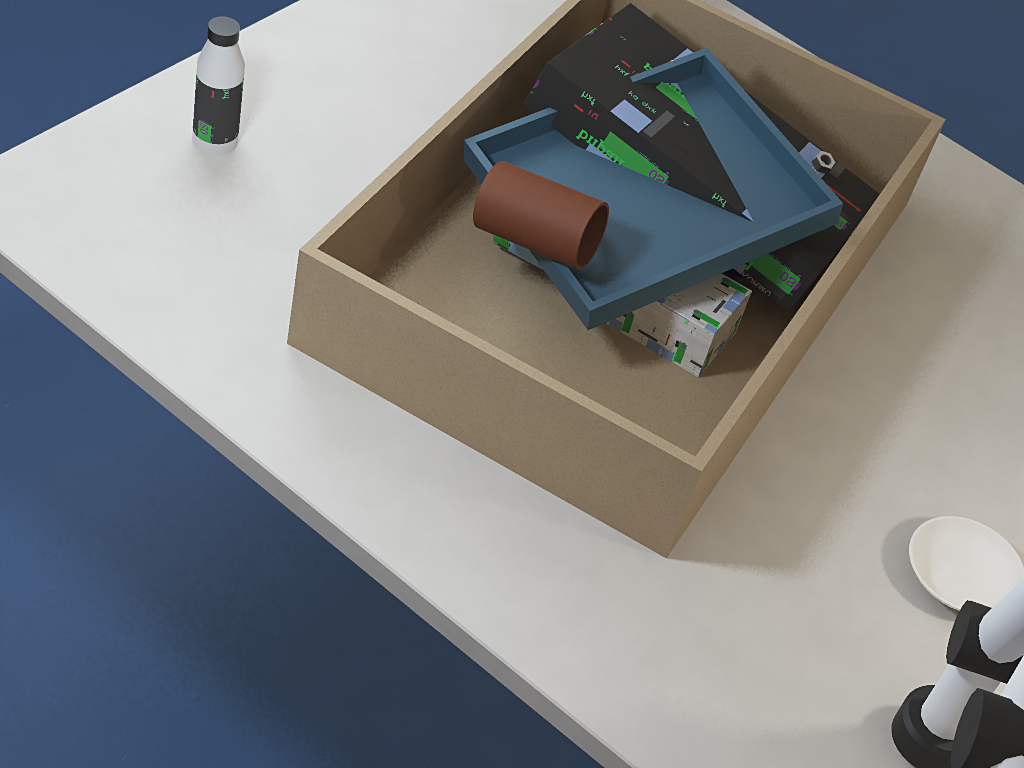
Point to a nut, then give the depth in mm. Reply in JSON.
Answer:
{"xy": [825, 159], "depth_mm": 1860}

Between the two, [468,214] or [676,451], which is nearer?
[676,451]

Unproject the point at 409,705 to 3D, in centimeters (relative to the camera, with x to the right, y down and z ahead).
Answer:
(-12.4, 38.8, 219.3)

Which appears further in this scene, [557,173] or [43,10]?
[43,10]

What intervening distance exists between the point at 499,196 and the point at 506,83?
226 mm

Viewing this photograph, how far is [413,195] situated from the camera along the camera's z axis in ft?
5.726

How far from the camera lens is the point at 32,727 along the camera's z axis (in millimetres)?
2082

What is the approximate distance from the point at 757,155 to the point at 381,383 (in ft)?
1.477

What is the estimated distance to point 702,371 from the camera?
1.735 m

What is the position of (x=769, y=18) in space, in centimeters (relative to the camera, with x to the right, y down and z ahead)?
(46.9, -66.5, 330.9)

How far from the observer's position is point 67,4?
116.96 inches

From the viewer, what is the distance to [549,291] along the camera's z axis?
1.776 metres

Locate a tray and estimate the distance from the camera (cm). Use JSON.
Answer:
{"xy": [660, 217], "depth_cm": 173.7}

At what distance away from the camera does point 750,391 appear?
1.567m

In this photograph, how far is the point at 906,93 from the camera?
3.229m

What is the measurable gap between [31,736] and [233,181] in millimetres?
715

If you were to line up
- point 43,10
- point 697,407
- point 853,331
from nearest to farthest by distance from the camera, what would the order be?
point 697,407 → point 853,331 → point 43,10

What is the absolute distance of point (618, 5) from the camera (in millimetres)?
1995

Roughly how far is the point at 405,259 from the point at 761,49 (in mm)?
468
